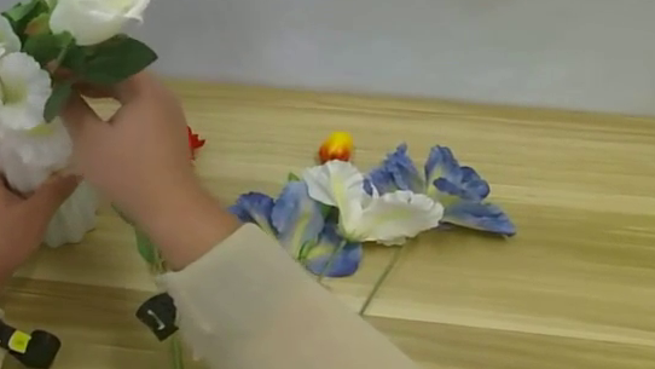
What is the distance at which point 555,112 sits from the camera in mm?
778

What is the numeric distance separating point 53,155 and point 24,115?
4.5cm

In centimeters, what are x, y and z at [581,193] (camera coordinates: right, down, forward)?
(25.2, 0.7, 72.3)

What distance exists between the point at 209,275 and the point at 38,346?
0.207 metres

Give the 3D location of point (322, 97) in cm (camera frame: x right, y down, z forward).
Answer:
(-0.7, -11.1, 72.7)

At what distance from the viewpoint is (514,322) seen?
24.04 inches

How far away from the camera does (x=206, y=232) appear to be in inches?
14.49

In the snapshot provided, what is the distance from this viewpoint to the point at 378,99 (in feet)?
2.449

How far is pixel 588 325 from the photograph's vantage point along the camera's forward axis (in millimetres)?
624

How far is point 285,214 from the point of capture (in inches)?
22.53

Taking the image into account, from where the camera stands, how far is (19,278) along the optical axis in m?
0.535

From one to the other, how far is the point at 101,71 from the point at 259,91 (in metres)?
0.369

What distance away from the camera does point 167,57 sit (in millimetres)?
694

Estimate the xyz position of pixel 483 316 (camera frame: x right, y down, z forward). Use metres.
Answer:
(0.131, 0.127, 0.608)

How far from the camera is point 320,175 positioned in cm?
60.8

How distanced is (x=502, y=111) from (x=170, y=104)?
49.6 centimetres

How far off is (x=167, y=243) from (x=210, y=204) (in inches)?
1.45

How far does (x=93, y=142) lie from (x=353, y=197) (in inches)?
11.93
